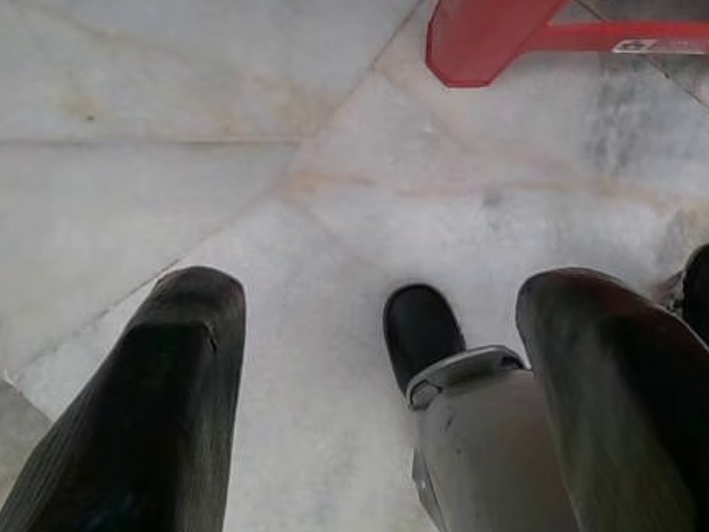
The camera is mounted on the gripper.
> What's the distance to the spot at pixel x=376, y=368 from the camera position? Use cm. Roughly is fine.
64
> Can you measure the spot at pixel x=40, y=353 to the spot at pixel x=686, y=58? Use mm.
669
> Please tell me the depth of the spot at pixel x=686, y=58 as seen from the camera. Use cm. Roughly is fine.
63
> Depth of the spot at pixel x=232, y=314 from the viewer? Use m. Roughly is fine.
0.09
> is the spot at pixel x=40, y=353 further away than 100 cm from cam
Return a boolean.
false
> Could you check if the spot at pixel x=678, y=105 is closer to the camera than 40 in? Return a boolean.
true
